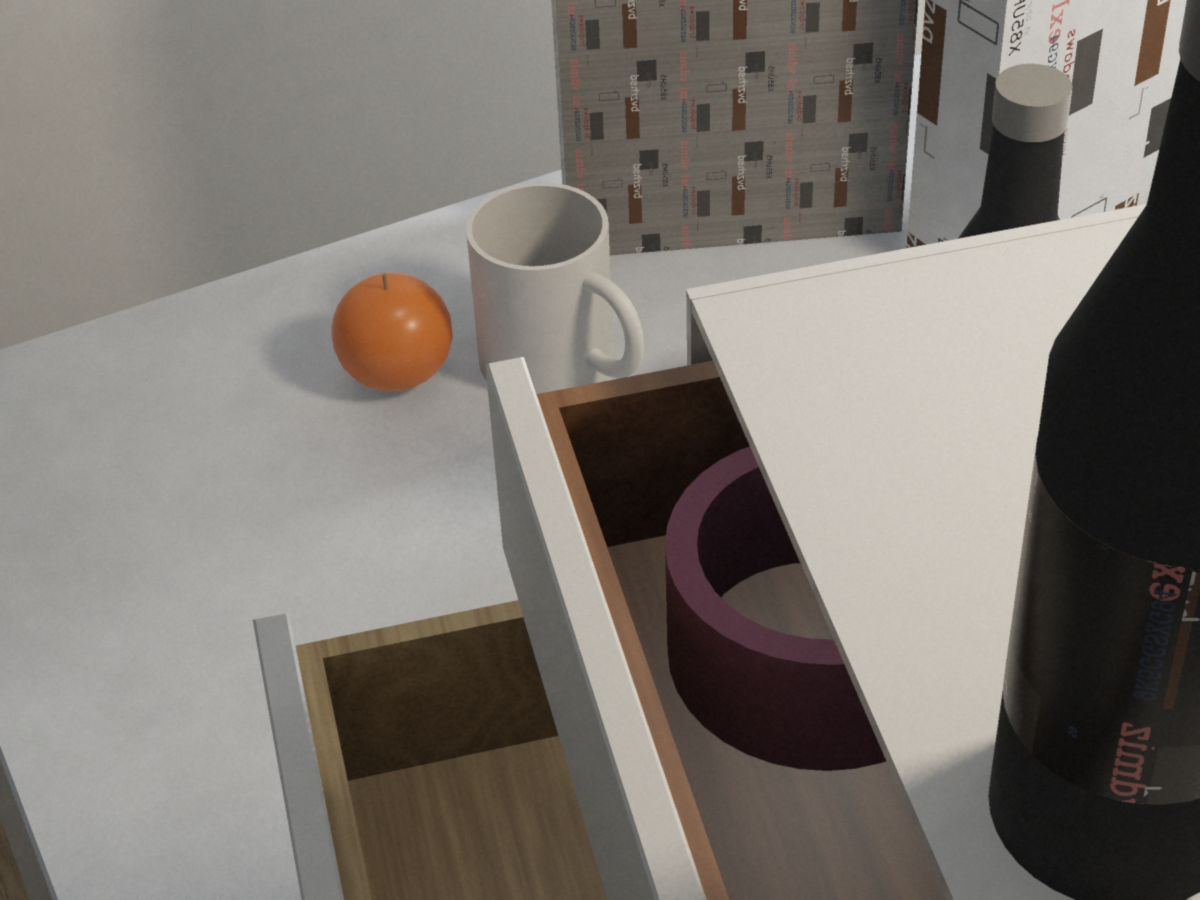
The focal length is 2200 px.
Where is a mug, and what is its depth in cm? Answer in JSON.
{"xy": [548, 298], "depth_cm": 114.2}
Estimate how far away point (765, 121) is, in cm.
122.7
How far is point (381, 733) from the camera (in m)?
0.76
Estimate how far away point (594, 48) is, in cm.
118.4
